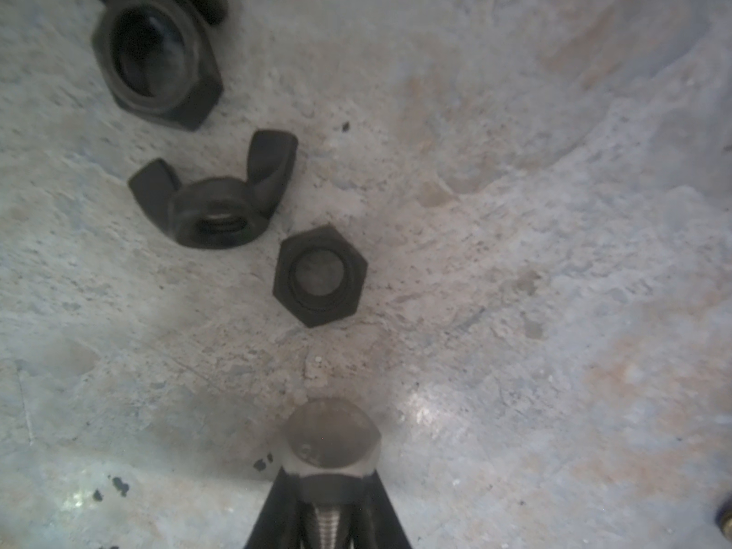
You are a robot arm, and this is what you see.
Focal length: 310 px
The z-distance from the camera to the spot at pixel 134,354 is 7.8 centimetres.
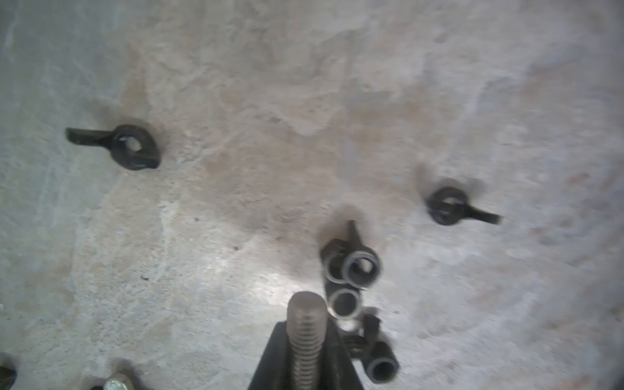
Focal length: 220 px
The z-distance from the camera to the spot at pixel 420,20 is 10.3 centimetres.
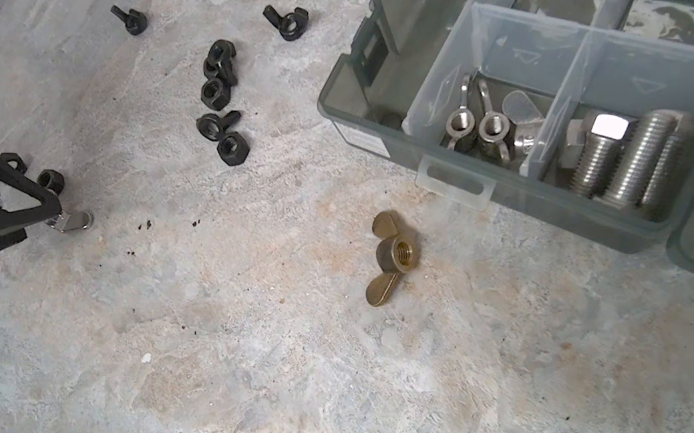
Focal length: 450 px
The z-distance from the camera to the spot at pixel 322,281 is 29.9 centimetres.
